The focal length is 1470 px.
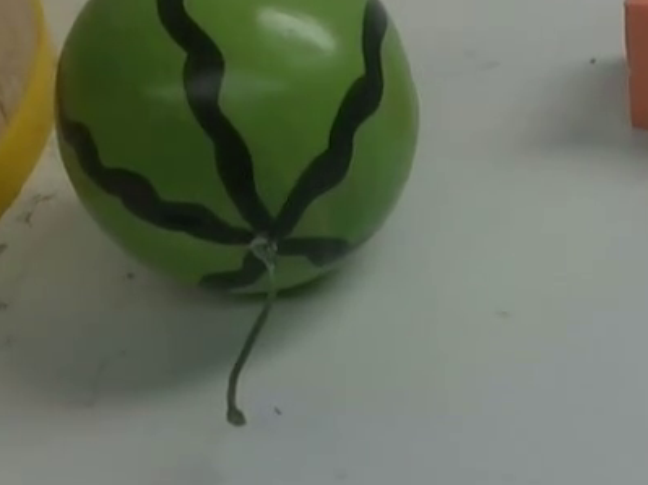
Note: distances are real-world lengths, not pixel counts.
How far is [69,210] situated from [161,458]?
0.09 meters

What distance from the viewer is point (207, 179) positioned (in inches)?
11.15

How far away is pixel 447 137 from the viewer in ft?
1.15

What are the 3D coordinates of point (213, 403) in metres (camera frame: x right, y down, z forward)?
(-0.023, 0.033, 0.303)

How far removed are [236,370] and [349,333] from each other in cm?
2.5

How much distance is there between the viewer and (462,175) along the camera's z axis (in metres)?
0.34

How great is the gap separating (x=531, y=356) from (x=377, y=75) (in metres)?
0.06

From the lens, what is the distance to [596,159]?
0.33 m

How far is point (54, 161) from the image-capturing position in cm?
38.1

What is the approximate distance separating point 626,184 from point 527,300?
0.04 meters

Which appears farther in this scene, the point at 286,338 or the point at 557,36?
the point at 557,36

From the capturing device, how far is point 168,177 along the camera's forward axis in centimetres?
28.4

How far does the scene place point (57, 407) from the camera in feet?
1.03

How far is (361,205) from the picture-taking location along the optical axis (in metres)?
0.30

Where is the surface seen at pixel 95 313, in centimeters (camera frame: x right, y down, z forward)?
(-5.1, 1.6, 33.3)

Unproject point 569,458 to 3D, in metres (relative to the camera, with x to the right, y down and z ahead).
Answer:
(0.046, 0.040, 0.270)

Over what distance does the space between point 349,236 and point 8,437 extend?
0.08 metres

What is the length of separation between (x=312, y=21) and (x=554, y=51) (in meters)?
0.10

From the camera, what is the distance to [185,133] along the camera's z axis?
0.28 m
